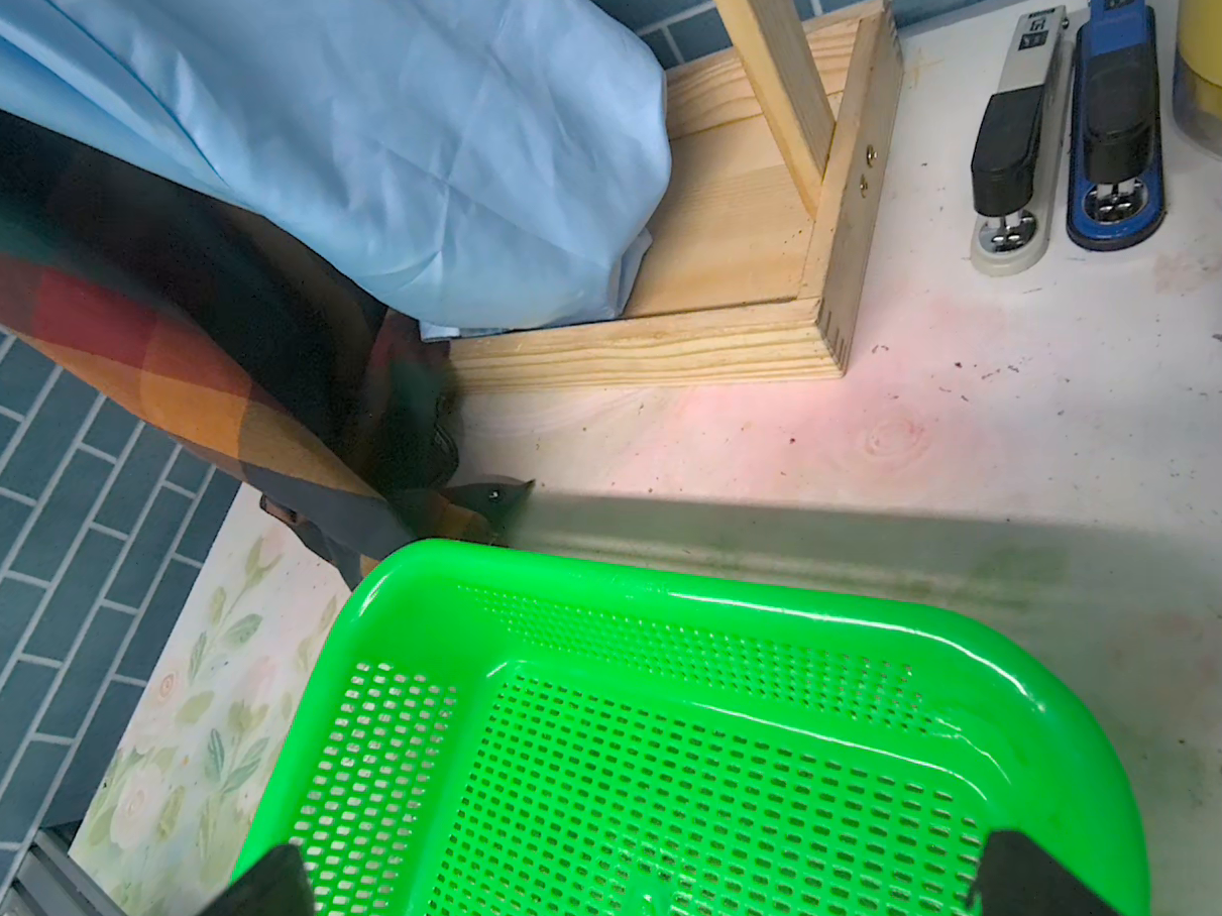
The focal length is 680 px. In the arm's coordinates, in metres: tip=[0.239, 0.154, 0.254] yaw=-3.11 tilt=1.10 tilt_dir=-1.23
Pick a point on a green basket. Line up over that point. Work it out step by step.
Green basket: at (636, 801)
Where the gripper would land: (944, 909)
Gap right in the image ≈ -0.140 m
Gap up in the image ≈ 0.045 m
Image right, in the arm's axes = (cos(yaw), sin(yaw)) = (cos(-3.11), sin(-3.11)) = (-1.000, -0.032)
Image up, in the arm's axes = (-sin(yaw), cos(yaw)) = (0.032, -1.000)
Move = gap right × image right + gap up × image up = -0.140 × (-1.000, -0.032) + 0.045 × (0.032, -1.000) = (0.141, -0.041) m
Target = tip + move = (0.239, 0.154) + (0.141, -0.041) = (0.380, 0.113) m
Length of the move = √(0.141² + (-0.041)²) = 0.147 m
Lined up to begin with (within 0.02 m)? 0.147 ≥ 0.02, so no
